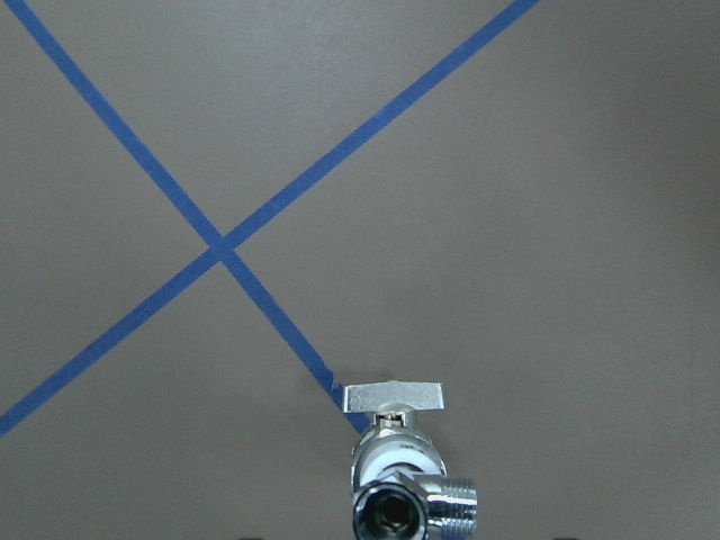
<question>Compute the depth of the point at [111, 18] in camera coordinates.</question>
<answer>About 328mm.</answer>
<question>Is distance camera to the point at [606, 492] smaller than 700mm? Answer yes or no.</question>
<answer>Yes.</answer>
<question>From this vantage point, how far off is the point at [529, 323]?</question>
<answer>About 299mm.</answer>
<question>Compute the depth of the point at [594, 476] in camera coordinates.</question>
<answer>About 288mm.</answer>
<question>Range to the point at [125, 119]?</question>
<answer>About 319mm.</answer>
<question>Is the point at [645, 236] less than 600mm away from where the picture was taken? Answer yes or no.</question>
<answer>Yes.</answer>
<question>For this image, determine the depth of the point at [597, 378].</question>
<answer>About 294mm.</answer>
